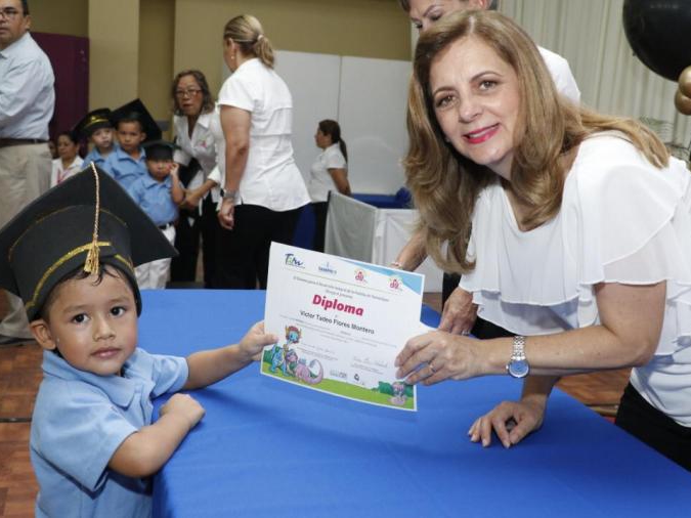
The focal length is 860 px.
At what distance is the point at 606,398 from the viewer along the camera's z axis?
14.1ft

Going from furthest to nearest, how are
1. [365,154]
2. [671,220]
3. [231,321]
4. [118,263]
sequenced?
[365,154]
[231,321]
[118,263]
[671,220]

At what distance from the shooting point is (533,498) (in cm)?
130

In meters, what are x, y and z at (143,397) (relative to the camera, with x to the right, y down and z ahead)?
(-0.38, 0.26, 1.62)

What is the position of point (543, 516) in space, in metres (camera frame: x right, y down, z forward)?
(0.28, 0.37, 1.23)

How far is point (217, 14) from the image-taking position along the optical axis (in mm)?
9589

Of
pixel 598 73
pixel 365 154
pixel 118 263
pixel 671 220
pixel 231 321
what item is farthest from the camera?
pixel 365 154

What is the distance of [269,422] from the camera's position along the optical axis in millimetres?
1597

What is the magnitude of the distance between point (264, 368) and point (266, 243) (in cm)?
281

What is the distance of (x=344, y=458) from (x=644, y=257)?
581 mm

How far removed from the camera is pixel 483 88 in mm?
1401

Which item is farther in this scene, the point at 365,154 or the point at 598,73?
the point at 365,154

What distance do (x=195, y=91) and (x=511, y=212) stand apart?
14.2 feet

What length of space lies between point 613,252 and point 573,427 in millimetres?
498

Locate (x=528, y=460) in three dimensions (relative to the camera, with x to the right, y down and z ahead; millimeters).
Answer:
(313, 343, 1459)

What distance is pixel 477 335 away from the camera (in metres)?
2.71

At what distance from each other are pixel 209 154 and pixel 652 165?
4.39 meters

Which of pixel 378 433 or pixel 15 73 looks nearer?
pixel 378 433

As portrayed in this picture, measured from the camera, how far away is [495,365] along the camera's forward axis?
136 centimetres

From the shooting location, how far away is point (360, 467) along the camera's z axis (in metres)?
1.40

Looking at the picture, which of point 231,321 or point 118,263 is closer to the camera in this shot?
point 118,263

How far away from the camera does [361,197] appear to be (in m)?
8.01

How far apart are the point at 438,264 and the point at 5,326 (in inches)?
148
